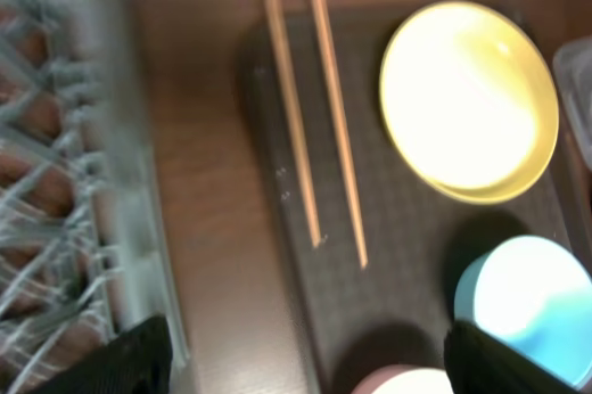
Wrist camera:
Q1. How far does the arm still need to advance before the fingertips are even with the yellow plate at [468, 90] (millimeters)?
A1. 291mm

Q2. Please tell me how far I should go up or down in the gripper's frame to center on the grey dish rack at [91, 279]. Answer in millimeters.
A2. 84mm down

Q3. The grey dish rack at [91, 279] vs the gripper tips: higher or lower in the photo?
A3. Higher

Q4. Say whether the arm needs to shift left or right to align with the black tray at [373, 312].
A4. Right

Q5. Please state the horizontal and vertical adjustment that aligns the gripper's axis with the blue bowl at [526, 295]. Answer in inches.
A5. 7.9in to the right / 6.0in down

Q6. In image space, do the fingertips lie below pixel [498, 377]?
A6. No

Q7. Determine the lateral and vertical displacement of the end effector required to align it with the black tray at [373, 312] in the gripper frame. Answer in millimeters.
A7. 54mm to the right / 144mm down

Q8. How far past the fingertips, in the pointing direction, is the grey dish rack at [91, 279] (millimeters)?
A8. 132mm

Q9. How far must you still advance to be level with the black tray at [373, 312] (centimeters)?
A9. 16.7cm

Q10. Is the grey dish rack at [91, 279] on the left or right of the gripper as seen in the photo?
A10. Left

